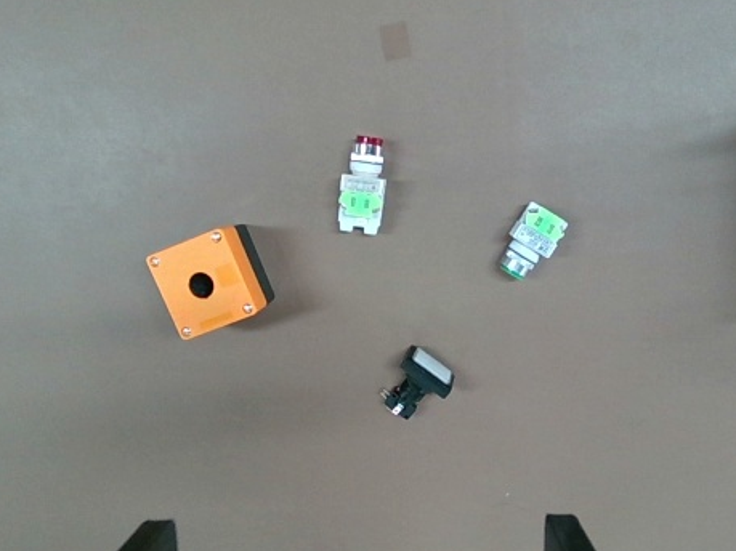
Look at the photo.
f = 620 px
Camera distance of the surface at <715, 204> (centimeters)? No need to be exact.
The camera is 53 centimeters from the surface at <715, 204>.
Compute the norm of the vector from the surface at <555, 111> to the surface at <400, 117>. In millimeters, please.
~135 millimeters
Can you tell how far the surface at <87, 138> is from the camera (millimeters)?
Close to 580 millimeters.
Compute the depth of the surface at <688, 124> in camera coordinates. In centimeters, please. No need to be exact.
Close to 52 centimeters.
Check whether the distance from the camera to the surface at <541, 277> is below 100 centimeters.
Yes.
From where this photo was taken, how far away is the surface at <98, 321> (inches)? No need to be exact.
The surface at <98, 321> sits about 24 inches away.
